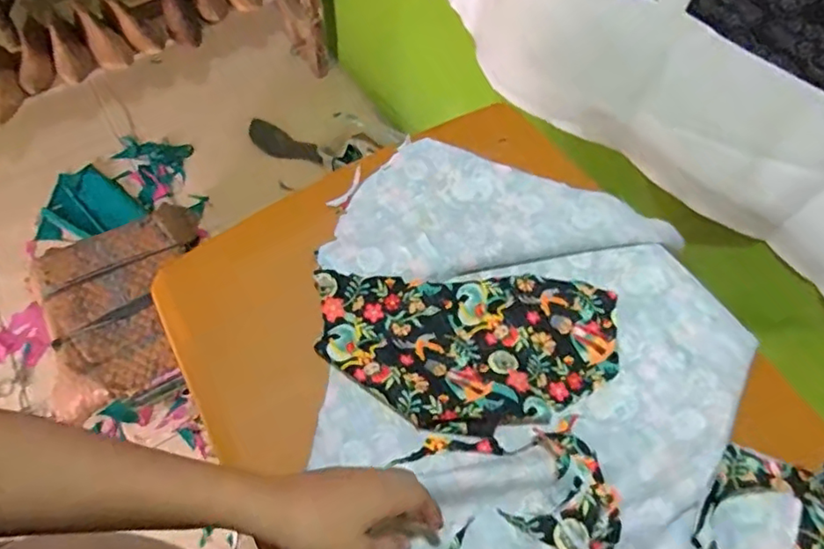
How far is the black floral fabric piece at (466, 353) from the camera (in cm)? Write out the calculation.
Edge pixels: (316, 349), (619, 359)
Real size ≈ 29.1 cm
Size in the image = √((619 − 316)² + (359 − 349)²) = 303 px
Focal length ≈ 590 px
Depth = focal length × real size ÷ size in the image = 590 × 29.1 ÷ 303 = 56.7 cm
